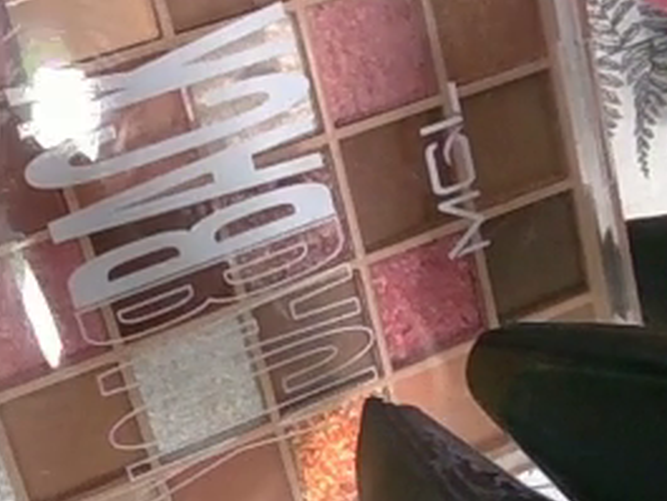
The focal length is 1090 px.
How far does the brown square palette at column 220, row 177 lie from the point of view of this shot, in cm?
15.1 centimeters
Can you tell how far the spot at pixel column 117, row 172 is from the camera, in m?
0.145 meters
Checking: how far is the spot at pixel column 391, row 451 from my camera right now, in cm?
13.3 centimeters
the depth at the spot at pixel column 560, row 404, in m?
0.148 meters
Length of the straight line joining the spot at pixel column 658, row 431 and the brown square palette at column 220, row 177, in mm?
65 millimeters
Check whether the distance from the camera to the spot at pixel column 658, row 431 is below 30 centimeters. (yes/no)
yes
